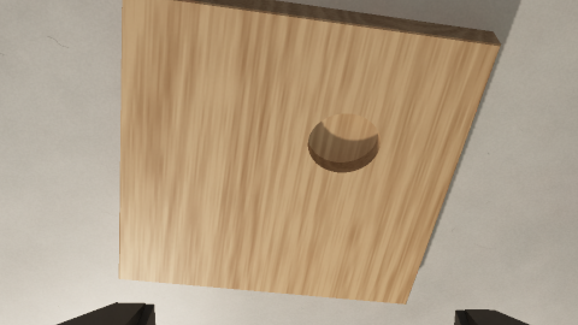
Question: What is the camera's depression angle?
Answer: ~53°

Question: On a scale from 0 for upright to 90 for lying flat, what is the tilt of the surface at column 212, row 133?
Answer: ~90°

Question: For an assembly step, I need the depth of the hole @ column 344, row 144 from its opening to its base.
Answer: ~0.6 cm

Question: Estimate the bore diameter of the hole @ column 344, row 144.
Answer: ~2.4 cm

